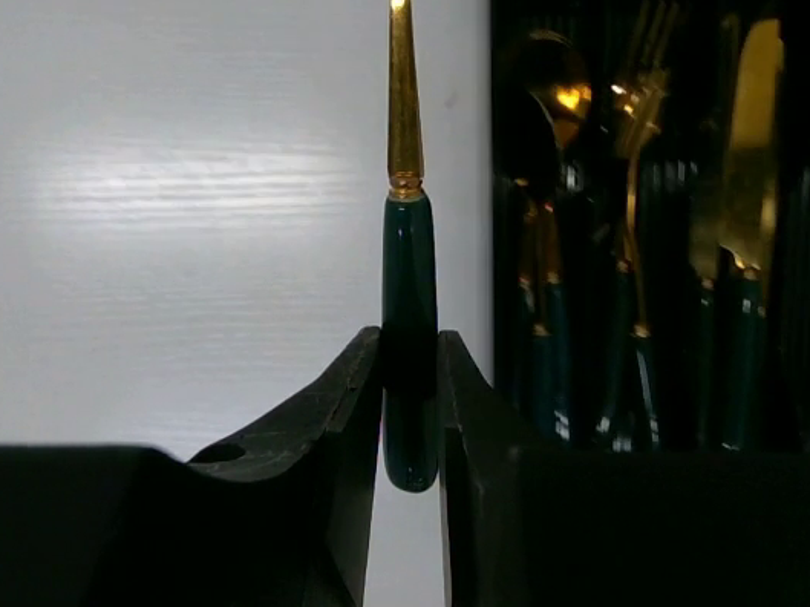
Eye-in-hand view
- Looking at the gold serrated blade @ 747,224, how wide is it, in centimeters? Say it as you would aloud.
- Two centimetres
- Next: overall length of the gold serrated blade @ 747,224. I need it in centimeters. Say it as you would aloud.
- Ten centimetres
